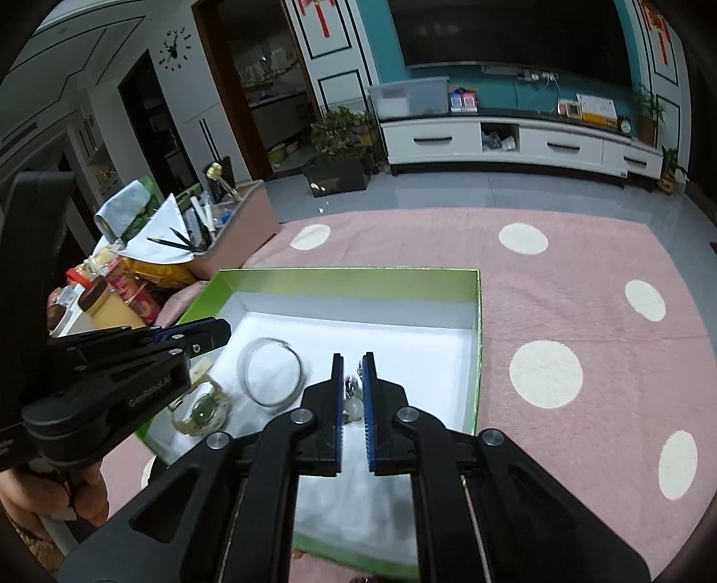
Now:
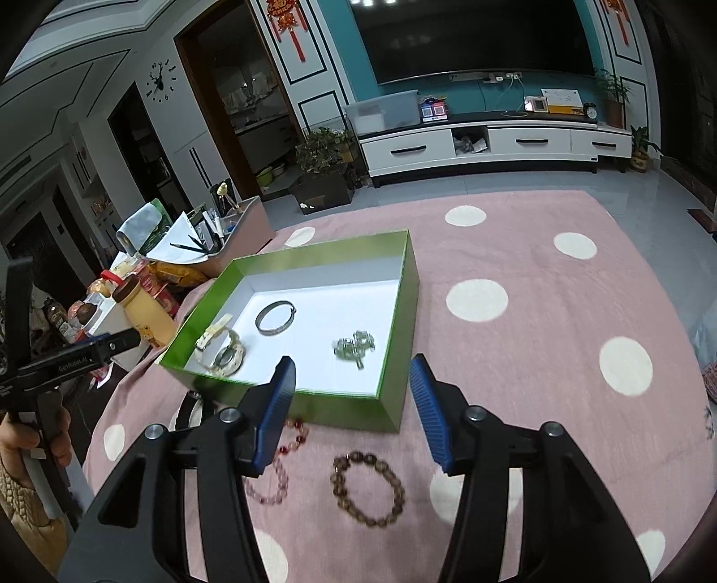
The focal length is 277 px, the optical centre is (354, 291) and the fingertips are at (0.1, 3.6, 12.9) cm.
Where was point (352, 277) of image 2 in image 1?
[385, 316]
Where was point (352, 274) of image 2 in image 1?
[387, 312]
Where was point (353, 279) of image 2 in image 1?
[389, 319]
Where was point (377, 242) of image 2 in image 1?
[429, 280]
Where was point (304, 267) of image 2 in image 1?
[319, 294]
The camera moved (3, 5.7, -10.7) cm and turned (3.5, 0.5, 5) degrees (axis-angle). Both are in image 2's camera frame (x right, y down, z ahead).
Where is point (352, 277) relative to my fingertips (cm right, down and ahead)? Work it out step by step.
Match in image 1: (385, 316)
Lens distortion: small
With the camera's turn undone = (385, 316) rotated by (-3.5, -0.5, -5) degrees = (386, 330)
Shift in y = 330 - 277 = 53 px
Pixels from centre = 330 - 291 = 39 px
Depth = (focal length * move down - pixels from centre * move ahead) / shift = (277 * 5.7 - 39 * (-10.7)) / 53 = (1578.9 - (-417.3)) / 53 = 1996.2 / 53 = 37.7 cm
Right of the camera = (x - centre x) * depth / focal length = (352 - 354) * 37.7 / 277 = -0.3 cm
Down from the camera = (y - centre y) * depth / focal length = (277 - 291) * 37.7 / 277 = -1.9 cm
Offset = (right, down, depth) - fingertips = (-0.3, -1.9, 37.7) - (0.1, 3.6, 12.9) = (-0.4, -5.5, 24.8) cm
Would closing now pinch that exact spot? no
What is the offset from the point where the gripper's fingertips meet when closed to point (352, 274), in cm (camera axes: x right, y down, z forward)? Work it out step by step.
Match in image 1: (387, 312)
Lens distortion: small
With the camera's turn undone = (387, 312) rotated by (-3.5, -0.5, -5) degrees = (387, 326)
Shift in y = 326 - 274 = 52 px
Pixels from centre = 326 - 291 = 35 px
Depth = (focal length * move down - pixels from centre * move ahead) / shift = (277 * 5.7 - 35 * (-10.7)) / 52 = (1578.9 - (-374.5)) / 52 = 1953.4 / 52 = 37.6 cm
Right of the camera = (x - centre x) * depth / focal length = (352 - 354) * 37.6 / 277 = -0.3 cm
Down from the camera = (y - centre y) * depth / focal length = (274 - 291) * 37.6 / 277 = -2.3 cm
Offset = (right, down, depth) - fingertips = (-0.3, -2.3, 37.6) - (0.1, 3.6, 12.9) = (-0.4, -5.9, 24.7) cm
Would closing now pinch that exact spot? no
